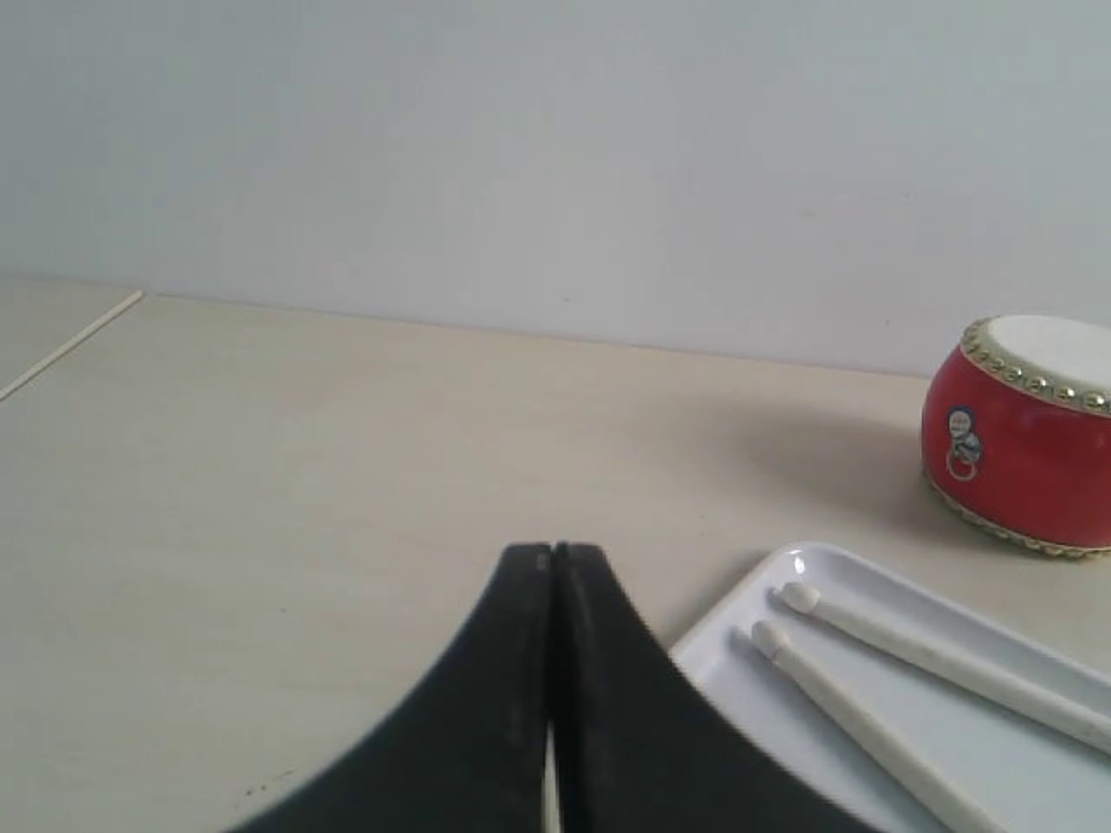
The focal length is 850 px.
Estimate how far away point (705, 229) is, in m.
0.651
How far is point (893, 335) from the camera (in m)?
0.681
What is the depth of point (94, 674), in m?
0.363
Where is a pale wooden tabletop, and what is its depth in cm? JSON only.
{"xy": [349, 452], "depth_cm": 52.7}
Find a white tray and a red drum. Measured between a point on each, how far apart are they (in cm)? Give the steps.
White tray: pixel (997, 757), depth ~ 35.9 cm
Red drum: pixel (1025, 434), depth ~ 46.1 cm
Difference across the image ~ 14.4 cm
Depth difference = 46.1 - 35.9 = 10.2 cm
Straight-line distance = sqrt(difference across the image**2 + depth difference**2) = sqrt(14.4**2 + 10.2**2) = 17.6 cm
